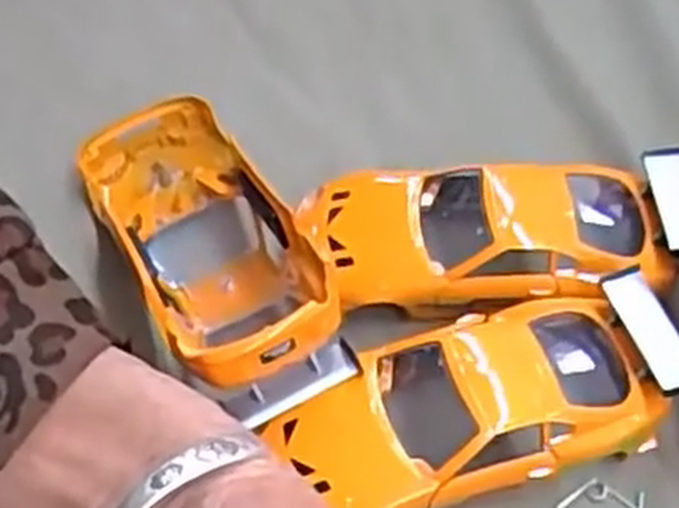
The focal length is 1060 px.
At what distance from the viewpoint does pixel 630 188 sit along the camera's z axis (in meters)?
0.368

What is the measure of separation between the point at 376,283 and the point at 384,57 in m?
0.119

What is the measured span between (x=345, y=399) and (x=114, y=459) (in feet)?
0.238

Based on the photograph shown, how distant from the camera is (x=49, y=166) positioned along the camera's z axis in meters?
0.390

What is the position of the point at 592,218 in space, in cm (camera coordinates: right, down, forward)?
(9.2, -1.3, 38.7)

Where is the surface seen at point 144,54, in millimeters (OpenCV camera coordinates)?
(-78, -80, 423)

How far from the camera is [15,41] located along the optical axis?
0.426m

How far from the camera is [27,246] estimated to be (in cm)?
30.9

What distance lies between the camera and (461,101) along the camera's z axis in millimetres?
417

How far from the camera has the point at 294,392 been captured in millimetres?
318

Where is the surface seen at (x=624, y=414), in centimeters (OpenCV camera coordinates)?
(8.5, 4.8, 31.6)

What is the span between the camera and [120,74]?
413 mm

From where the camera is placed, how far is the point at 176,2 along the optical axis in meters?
0.445

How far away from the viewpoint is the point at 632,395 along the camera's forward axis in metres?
0.318
